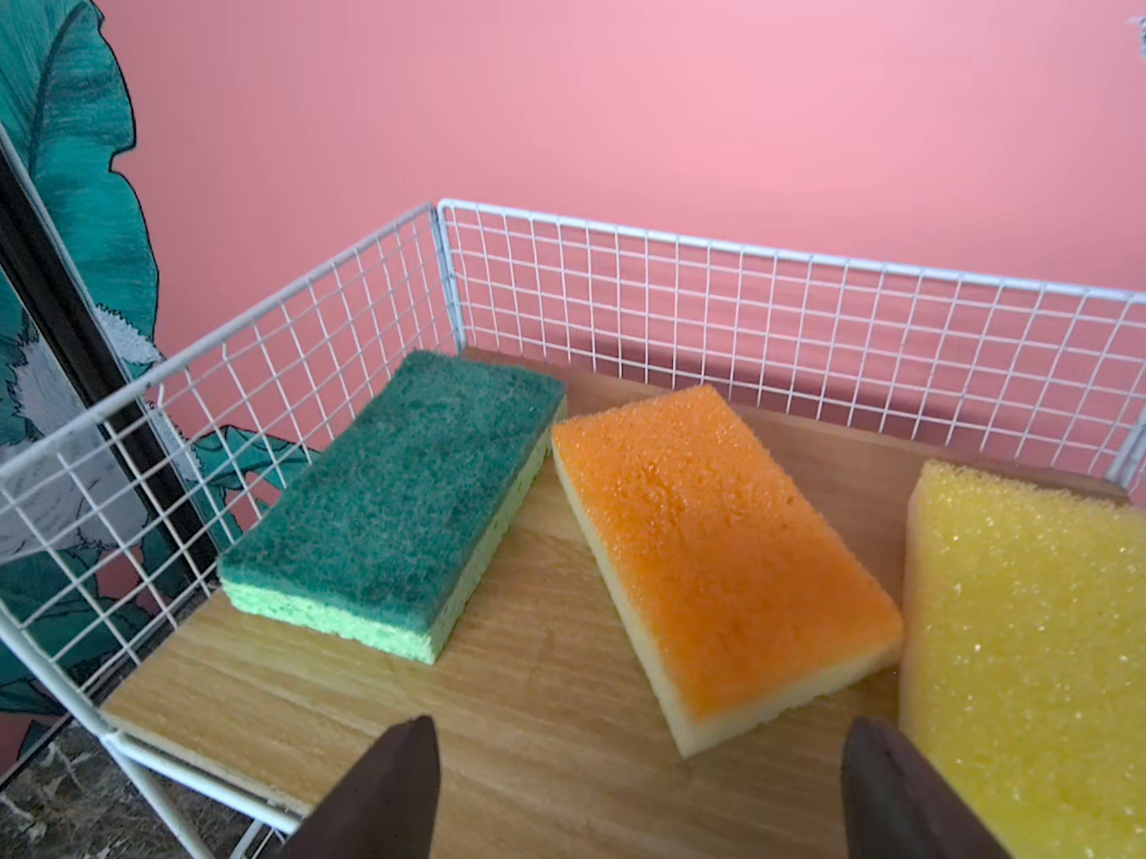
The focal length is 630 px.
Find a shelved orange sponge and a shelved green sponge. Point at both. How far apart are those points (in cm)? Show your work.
Shelved orange sponge: pixel (757, 614), depth ≈ 17.1 cm
Shelved green sponge: pixel (364, 558), depth ≈ 18.6 cm
Difference in the image plane ≈ 11.3 cm
Depth difference = 18.6 − 17.1 = 1.5 cm
Straight-line distance = √(difference in the image plane² + depth difference²) = √(11.3² + 1.5²) = 11.4 cm
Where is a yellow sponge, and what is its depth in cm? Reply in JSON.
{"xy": [1064, 711], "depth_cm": 14.9}
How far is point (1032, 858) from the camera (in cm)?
12.9
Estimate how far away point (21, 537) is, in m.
0.588
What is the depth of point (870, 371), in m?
0.397
